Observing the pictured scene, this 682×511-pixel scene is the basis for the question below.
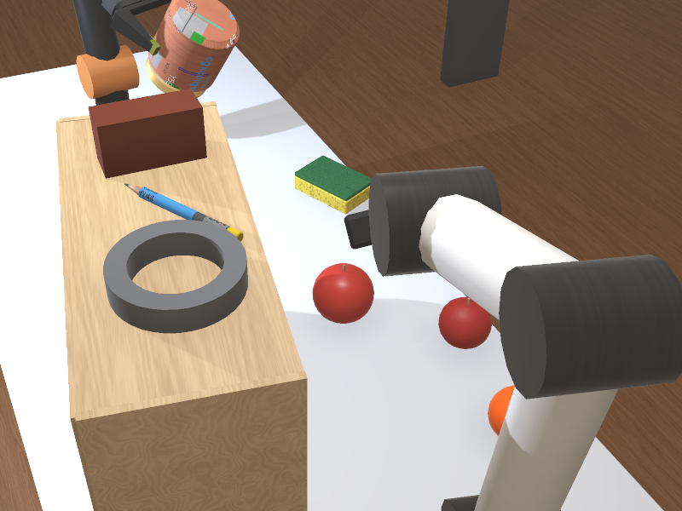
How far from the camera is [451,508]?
0.73 metres

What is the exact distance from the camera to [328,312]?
1060 mm

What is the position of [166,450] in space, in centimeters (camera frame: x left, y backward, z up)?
(12.6, -63.2, -14.2)

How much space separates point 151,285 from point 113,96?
0.70 metres

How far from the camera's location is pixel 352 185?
127.9 centimetres

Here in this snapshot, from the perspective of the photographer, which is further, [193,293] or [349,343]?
[349,343]

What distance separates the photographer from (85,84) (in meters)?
1.31

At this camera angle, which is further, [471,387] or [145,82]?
[145,82]

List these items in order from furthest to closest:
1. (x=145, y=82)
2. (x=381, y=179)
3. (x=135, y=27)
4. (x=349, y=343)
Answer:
(x=145, y=82) → (x=349, y=343) → (x=135, y=27) → (x=381, y=179)

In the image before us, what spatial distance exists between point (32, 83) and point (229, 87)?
0.35 m

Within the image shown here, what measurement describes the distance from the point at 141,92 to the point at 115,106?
2.489ft

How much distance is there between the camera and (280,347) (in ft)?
2.13

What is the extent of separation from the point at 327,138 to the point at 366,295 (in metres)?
1.83

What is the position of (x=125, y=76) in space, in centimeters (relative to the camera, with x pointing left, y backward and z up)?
(32.0, -130.1, 26.7)

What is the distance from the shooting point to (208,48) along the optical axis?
0.96m

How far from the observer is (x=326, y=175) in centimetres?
129.7

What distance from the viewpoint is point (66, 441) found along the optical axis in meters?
0.94
